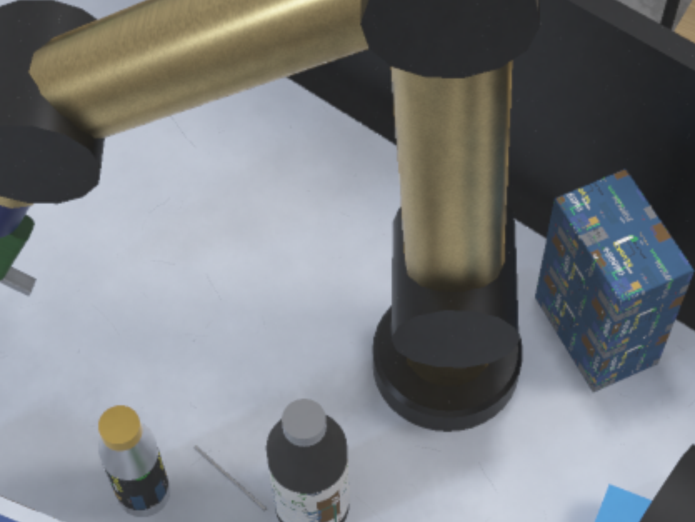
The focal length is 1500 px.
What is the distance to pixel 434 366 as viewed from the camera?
1103mm

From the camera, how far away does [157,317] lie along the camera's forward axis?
48.82 inches

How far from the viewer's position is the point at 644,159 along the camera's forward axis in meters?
1.14

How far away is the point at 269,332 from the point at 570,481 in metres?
0.27

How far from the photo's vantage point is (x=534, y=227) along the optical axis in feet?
4.34

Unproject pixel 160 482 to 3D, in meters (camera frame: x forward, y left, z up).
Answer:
(1.122, 0.141, -0.168)

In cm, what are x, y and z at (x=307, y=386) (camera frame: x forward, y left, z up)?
(120.7, 3.2, -10.1)

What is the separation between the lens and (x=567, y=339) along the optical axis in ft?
3.96

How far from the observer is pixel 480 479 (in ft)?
3.82

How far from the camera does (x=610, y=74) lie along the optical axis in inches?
43.11

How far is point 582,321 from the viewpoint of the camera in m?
1.16

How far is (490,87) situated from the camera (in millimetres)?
846

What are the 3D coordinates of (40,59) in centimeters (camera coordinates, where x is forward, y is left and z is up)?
(92.2, 18.9, 12.4)
